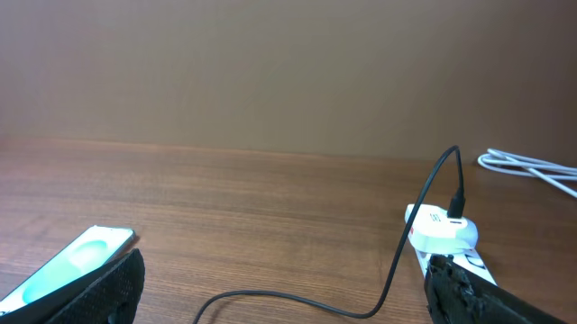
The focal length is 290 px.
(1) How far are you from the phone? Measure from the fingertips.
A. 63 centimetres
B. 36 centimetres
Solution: B
